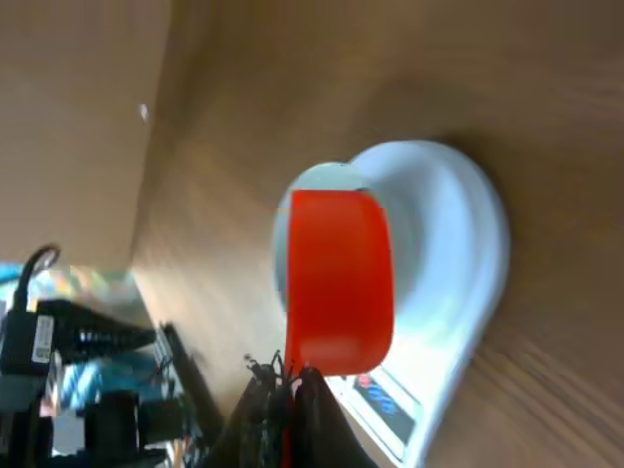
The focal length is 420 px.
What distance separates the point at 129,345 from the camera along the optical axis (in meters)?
0.336

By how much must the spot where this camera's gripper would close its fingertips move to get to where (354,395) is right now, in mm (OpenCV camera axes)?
(38, 97, 250)

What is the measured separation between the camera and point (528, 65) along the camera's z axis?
26.5cm

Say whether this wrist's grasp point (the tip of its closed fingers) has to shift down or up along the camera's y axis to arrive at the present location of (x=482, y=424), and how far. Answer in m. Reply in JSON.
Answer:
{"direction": "down", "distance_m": 0.088}

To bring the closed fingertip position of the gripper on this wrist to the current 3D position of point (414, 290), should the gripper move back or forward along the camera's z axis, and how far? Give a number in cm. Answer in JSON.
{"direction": "forward", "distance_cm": 17.5}

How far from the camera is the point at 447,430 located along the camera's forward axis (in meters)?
0.294

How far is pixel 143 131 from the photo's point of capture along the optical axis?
3.160ft

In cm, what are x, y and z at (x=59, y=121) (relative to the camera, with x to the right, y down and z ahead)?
(-53.5, -23.8, 86.5)

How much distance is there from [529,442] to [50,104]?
0.976m

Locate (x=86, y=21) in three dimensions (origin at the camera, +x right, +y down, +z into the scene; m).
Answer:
(-0.449, -0.423, 0.814)

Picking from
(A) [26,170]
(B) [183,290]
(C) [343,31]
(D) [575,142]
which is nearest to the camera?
(D) [575,142]

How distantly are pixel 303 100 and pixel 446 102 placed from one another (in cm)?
19.1

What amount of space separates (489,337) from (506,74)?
17.0 centimetres

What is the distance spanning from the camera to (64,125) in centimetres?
87.4

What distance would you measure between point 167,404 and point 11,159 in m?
0.638

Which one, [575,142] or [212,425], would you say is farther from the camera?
[212,425]

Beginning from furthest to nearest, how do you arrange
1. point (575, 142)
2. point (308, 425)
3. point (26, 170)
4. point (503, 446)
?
point (26, 170) → point (503, 446) → point (575, 142) → point (308, 425)

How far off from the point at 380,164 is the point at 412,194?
0.039m

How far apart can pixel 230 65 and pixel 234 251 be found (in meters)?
0.279

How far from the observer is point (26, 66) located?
0.798 m

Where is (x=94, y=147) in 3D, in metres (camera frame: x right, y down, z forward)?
(-0.489, -0.194, 0.923)

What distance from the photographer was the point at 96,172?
94.7cm

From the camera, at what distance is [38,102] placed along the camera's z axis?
0.832 m

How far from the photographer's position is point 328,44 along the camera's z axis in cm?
43.0

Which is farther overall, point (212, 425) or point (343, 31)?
point (212, 425)

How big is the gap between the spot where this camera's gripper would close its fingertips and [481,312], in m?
0.197

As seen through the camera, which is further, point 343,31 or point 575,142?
point 343,31
